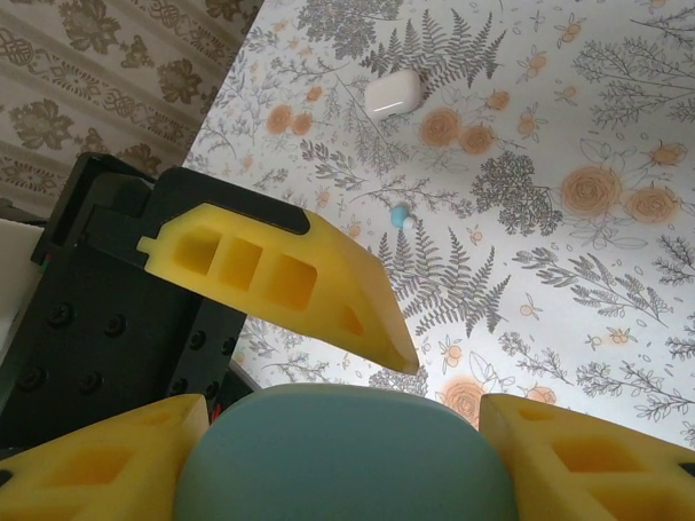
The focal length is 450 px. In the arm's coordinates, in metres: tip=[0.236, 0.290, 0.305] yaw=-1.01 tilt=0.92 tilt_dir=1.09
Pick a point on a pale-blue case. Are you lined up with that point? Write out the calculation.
Pale-blue case: at (347, 458)
Spot straight below the gripper: (343, 416)
Error right in the picture ≈ 0.011 m
Error up in the picture ≈ -0.006 m
Picture right, in the arm's axes = (cos(yaw), sin(yaw)) = (cos(-1.01), sin(-1.01)) = (0.532, -0.847)
Picture up, in the arm's axes = (-sin(yaw), cos(yaw)) = (0.847, 0.532)
Move = error right × picture right + error up × picture up = 0.011 × (0.532, -0.847) + (-0.006) × (0.847, 0.532) = (0.001, -0.013) m
Goal = tip + move = (0.236, 0.290) + (0.001, -0.013) = (0.237, 0.277) m
Length of the move = √(0.001² + (-0.013)²) = 0.013 m
Lined up (within 0.02 m)? 0.013 < 0.02, so yes
